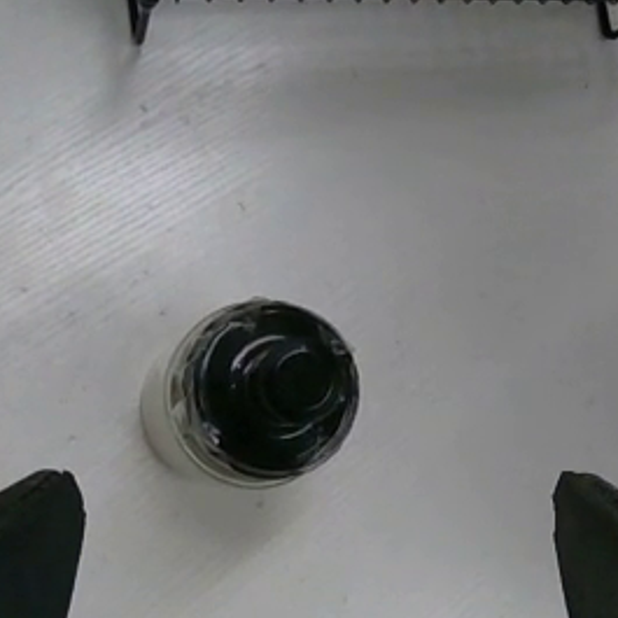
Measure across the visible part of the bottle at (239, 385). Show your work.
Real span ≈ 5.8 cm
Edge pixels: (188, 334), (318, 464)
Apparent span = √((318 - 188)² + (464 - 334)²) = 184 px
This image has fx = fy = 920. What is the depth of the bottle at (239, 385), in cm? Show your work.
Depth = focal length × real span / apparent span = 920 × 5.8 / 184 = 29.0 cm
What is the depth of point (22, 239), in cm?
37.2
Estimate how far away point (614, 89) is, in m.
0.470
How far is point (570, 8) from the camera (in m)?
0.467
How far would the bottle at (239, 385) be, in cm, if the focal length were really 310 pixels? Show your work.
Depth = focal length × real span / apparent span = 310 × 5.8 / 184 = 9.8 cm
